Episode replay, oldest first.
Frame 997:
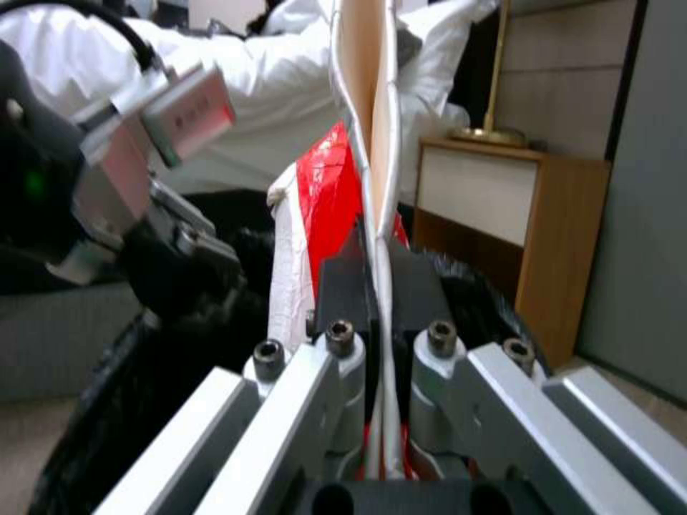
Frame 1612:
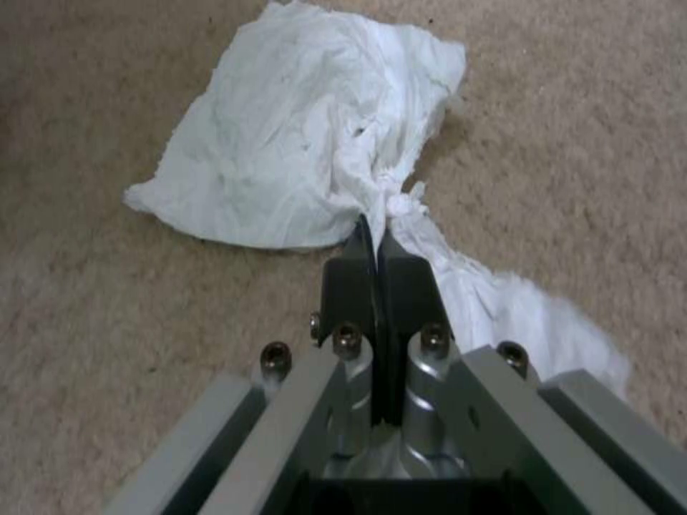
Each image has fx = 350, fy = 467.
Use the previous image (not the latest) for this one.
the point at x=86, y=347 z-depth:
662 mm.
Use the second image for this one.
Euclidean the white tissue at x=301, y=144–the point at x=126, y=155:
92 mm.
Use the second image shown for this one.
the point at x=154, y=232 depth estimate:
150 mm.
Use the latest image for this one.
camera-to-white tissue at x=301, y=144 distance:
148 mm.
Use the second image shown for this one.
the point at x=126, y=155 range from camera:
170 mm.
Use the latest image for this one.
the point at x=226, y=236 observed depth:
143 mm.
